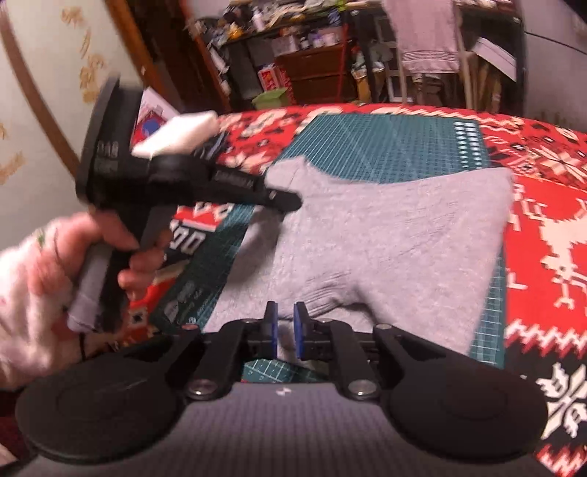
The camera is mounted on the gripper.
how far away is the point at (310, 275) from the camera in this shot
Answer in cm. It's roughly 19.9cm from the lens.
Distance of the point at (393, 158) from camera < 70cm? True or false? True
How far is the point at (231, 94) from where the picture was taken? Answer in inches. Approximately 75.2in.
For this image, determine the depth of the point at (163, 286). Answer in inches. About 10.5in from the camera.
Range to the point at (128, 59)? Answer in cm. It's roughly 121.3cm from the lens.
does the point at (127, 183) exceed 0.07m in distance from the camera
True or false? True
